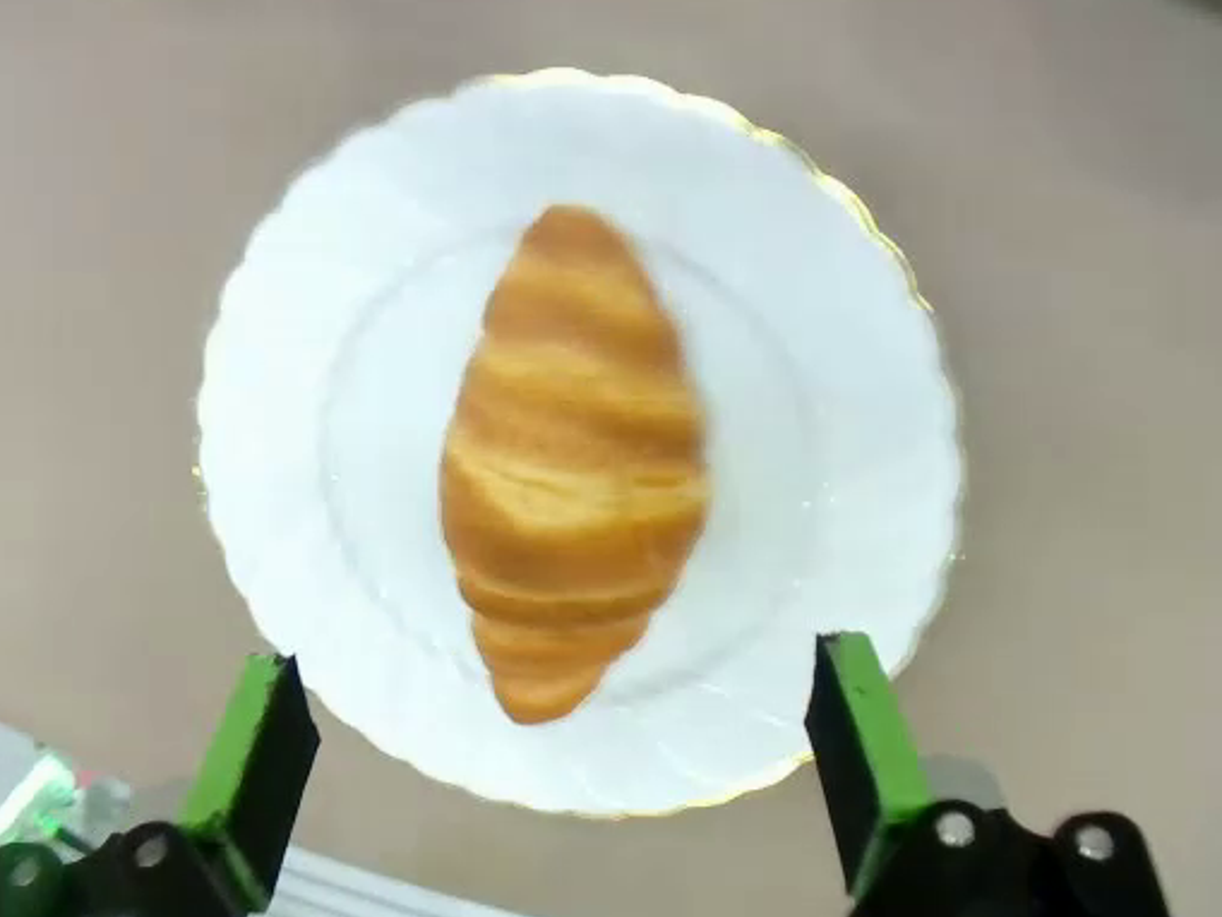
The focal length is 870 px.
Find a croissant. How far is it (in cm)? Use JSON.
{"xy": [572, 488], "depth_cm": 20.3}
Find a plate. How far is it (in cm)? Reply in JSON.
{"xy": [344, 337], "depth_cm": 23.8}
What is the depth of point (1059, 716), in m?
0.243
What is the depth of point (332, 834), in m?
0.325
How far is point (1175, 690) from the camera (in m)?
0.230
